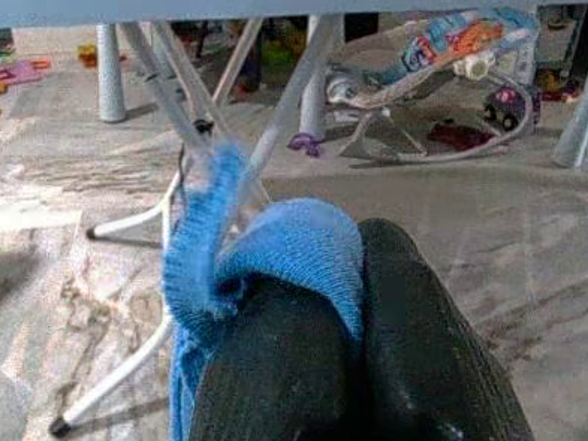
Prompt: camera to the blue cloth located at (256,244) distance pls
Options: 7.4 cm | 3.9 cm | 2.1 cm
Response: 7.4 cm

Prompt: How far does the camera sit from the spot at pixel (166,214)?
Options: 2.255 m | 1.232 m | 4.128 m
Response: 1.232 m

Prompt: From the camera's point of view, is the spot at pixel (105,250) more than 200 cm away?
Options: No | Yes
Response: No

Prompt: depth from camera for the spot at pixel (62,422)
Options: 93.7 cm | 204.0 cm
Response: 93.7 cm

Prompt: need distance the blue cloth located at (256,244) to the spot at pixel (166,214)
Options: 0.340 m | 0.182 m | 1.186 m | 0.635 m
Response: 1.186 m

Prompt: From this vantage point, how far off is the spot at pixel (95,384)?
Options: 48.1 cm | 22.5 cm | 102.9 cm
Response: 102.9 cm

